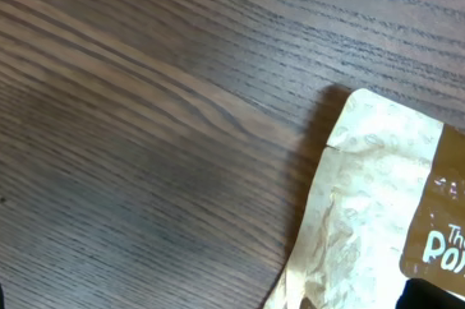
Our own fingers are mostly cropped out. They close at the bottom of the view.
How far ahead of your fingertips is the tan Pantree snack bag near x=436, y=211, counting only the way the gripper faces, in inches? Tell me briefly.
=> 3 inches in the pointing direction.
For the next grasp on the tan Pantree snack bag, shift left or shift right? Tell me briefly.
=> The tan Pantree snack bag? right.
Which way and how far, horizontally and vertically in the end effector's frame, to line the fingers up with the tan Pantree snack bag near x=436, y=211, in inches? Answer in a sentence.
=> Shift 4 inches right and 1 inch down.
